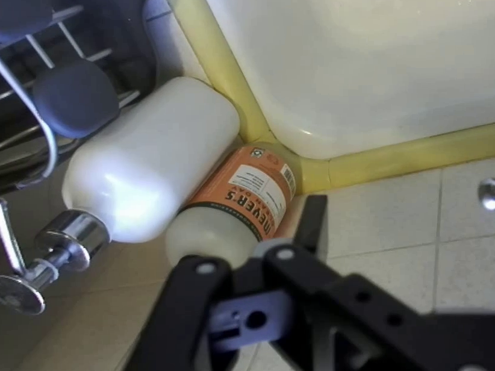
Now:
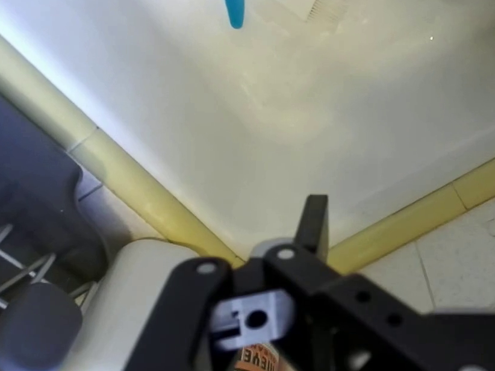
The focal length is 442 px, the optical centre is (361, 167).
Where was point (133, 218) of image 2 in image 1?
[189, 55]
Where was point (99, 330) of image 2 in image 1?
[127, 127]
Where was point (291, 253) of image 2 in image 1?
on the gripper
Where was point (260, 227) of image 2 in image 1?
[300, 112]
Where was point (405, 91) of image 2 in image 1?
[484, 30]
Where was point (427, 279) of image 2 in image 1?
[440, 201]
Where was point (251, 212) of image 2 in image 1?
[296, 95]
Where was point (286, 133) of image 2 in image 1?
[354, 41]
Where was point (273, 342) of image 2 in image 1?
on the gripper
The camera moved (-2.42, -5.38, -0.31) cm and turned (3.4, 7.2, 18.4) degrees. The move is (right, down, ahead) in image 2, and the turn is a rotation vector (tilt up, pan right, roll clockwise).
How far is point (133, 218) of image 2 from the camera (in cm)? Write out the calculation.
Match in image 1: (189, 55)
Lens distortion: small
With the camera's turn undone = (189, 55) rotated by (-3.4, -7.2, -18.4) degrees = (100, 148)
Disparity in y = 148 - 218 = -70 px
Pixels from centre = 148 - 167 = -19 px
Depth = (focal length * move down - pixels from centre * move ahead) / disparity = (442 * (-5.38) - (-19) * (-0.31)) / (-70) = (-2377.96 - 5.89) / (-70) = -2383.85 / (-70) = 34.1 cm
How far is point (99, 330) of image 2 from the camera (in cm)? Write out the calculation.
Match in image 1: (127, 127)
Lens distortion: small
With the camera's turn undone = (127, 127) rotated by (-3.4, -7.2, -18.4) degrees = (54, 242)
Disparity in y = 242 - 330 = -88 px
Pixels from centre = 242 - 167 = 75 px
Depth = (focal length * move down - pixels from centre * move ahead) / disparity = (442 * (-5.38) - 75 * (-0.31)) / (-88) = (-2377.96 - (-23.25)) / (-88) = -2354.71 / (-88) = 26.8 cm
